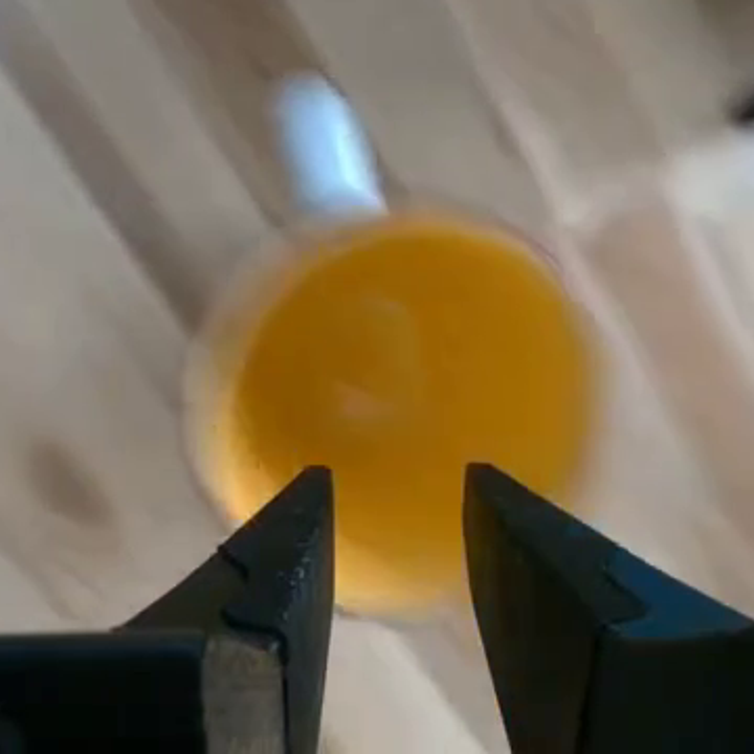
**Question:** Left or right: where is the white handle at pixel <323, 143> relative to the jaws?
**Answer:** left

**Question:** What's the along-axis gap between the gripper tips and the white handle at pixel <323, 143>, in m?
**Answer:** 0.144 meters

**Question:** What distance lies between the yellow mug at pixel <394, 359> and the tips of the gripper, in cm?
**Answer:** 4.2 centimeters

